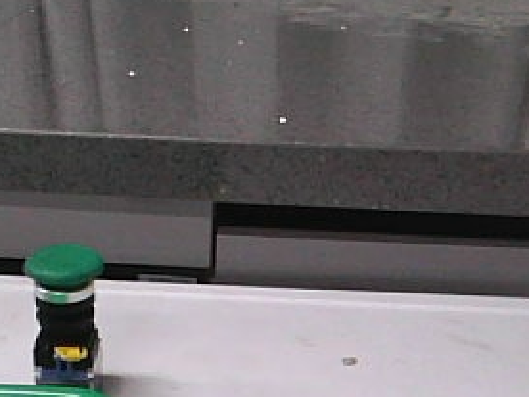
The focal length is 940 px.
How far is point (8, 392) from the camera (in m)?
0.439
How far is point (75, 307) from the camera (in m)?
0.448
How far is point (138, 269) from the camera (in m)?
0.621
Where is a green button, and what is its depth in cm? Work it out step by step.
Location: (64, 267)
Endpoints: (23, 267), (102, 267)
Size in the image = 102 − 23 = 79 px
Real size ≈ 3.7 cm
Depth = focal length × real size ÷ size in the image = 940 × 3.7 ÷ 79 = 44.0 cm
